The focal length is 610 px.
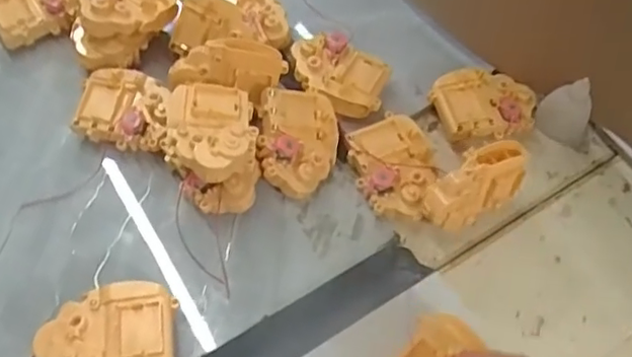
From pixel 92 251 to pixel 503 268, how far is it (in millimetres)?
357

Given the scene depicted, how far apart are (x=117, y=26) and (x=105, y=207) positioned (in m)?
0.169

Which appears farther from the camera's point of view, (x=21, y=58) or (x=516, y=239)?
(x=21, y=58)

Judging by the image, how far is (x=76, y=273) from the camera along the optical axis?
20.21 inches

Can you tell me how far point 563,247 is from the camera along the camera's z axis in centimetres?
55.1

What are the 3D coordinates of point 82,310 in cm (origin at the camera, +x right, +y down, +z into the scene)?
(-17.7, 10.0, 46.5)

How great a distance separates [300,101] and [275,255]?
14.1 centimetres

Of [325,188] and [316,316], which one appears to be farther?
[325,188]

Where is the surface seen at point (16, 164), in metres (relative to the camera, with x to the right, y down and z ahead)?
(-0.274, -0.012, 0.559)

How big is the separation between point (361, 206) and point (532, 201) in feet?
0.534

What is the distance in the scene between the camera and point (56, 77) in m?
0.614

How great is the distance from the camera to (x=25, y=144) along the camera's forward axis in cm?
57.0

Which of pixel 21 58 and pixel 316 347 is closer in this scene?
pixel 316 347

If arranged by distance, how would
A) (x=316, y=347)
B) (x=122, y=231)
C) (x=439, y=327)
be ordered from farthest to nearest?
(x=122, y=231)
(x=316, y=347)
(x=439, y=327)

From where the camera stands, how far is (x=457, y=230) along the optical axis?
20.96 inches

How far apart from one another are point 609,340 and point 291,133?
323 mm

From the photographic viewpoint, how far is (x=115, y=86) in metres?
0.568

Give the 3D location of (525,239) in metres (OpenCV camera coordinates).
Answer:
(0.188, 0.055, 0.550)

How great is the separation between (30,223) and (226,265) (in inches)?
6.87

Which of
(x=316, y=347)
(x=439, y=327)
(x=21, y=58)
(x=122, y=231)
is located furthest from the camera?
(x=21, y=58)

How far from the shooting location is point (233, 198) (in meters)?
0.519

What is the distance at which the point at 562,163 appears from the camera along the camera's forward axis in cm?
59.4

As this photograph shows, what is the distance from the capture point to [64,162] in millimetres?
559
